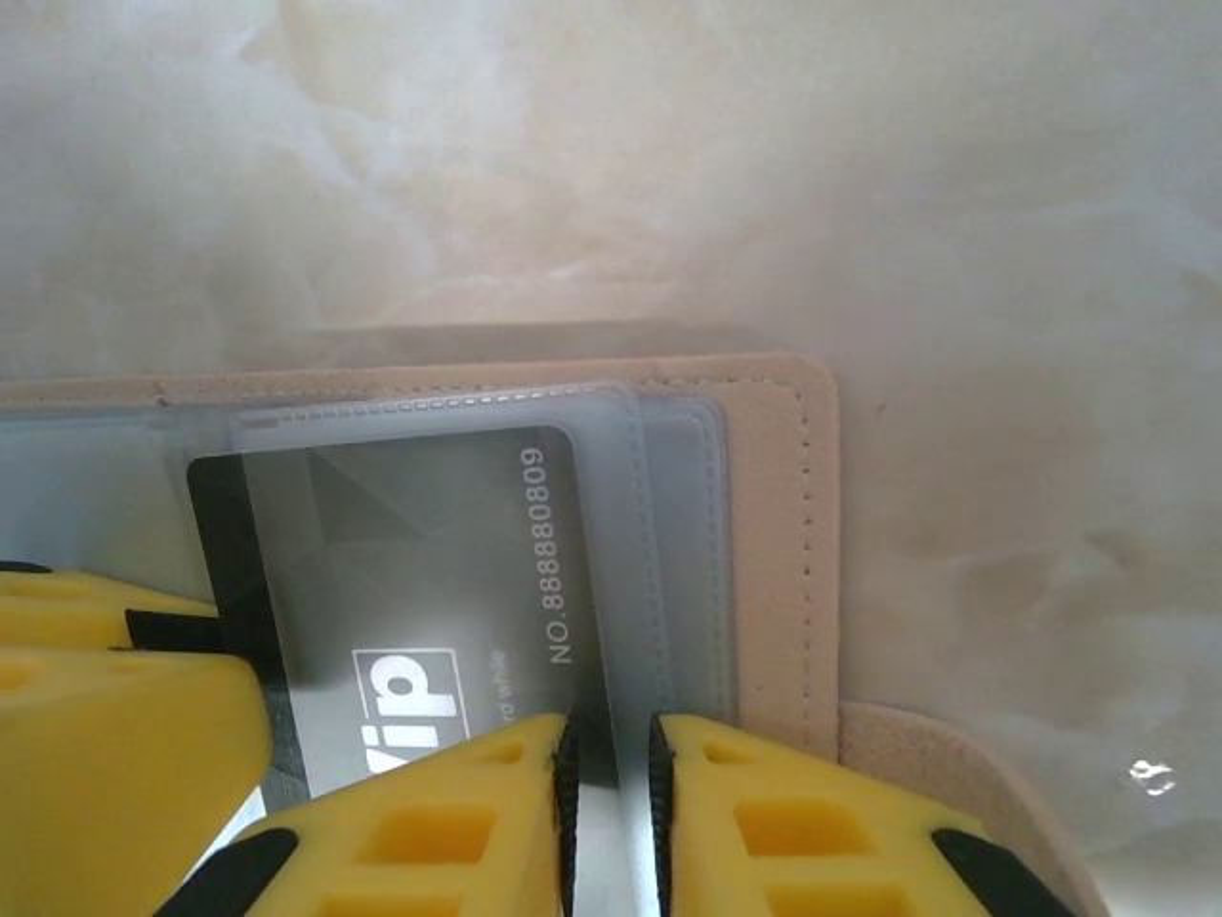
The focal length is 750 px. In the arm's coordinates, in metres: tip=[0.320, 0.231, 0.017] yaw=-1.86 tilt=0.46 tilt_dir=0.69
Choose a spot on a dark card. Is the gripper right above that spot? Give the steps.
Dark card: at (421, 574)
Where the gripper would land: (616, 750)
Gap right in the picture ~ -0.026 m
Gap up in the picture ~ 0.021 m
Picture right, in the arm's axes = (cos(yaw), sin(yaw)) = (cos(-1.86), sin(-1.86)) = (-0.285, -0.958)
Picture up, in the arm's axes = (-sin(yaw), cos(yaw)) = (0.958, -0.285)
Move = gap right * picture right + gap up * picture up = -0.026 * (-0.285, -0.958) + 0.021 * (0.958, -0.285) = (0.028, 0.019) m
New position = tip + move = (0.320, 0.231) + (0.028, 0.019) = (0.348, 0.250) m
Length of the move = sqrt(0.028**2 + 0.019**2) = 0.034 m
Lined up (within 0.02 m)? 0.034 >= 0.02, so no
